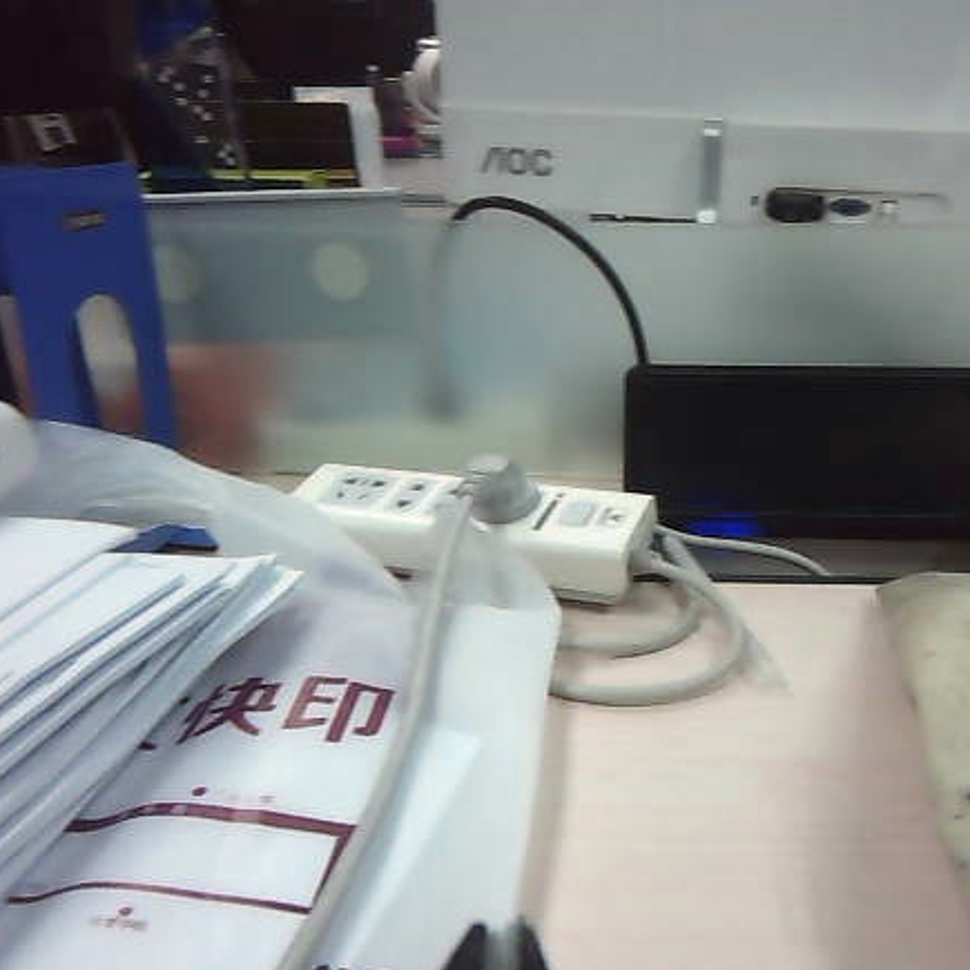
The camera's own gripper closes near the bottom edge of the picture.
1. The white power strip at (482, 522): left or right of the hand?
Left, judging by the image.
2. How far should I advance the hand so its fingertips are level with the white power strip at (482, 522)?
I'd say 39.8 centimeters.
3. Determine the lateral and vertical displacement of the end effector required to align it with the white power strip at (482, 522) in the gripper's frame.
It's 5.5 centimeters left and 16.8 centimeters down.
